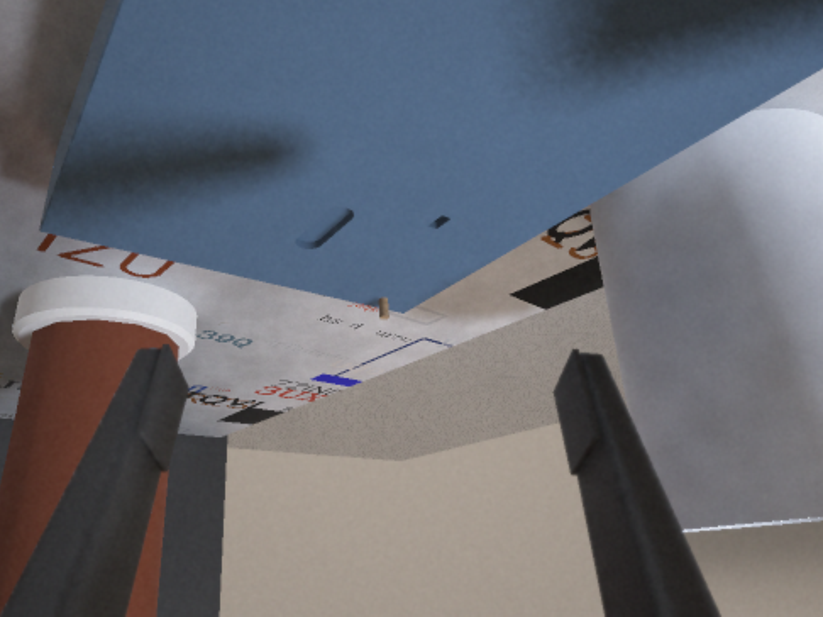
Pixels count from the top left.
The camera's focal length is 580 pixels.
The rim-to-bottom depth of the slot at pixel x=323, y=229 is 0.003 meters.
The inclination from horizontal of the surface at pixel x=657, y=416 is 88 degrees.
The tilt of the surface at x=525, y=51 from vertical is 90 degrees.
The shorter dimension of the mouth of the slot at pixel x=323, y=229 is 0.010 meters.
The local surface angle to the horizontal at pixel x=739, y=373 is 87 degrees.
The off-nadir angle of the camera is 67 degrees.
